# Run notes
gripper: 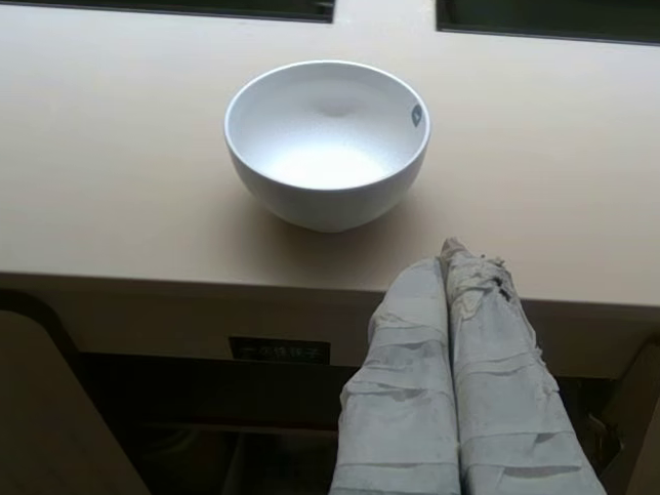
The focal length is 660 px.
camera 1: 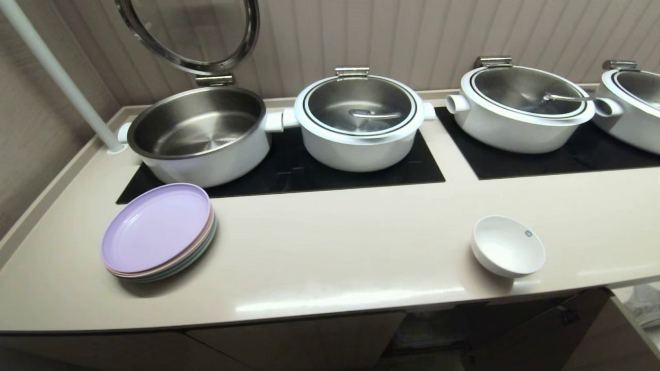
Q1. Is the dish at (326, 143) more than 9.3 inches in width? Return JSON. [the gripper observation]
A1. {"value": false}

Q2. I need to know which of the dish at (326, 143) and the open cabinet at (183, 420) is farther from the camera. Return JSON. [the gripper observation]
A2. {"value": "open cabinet"}

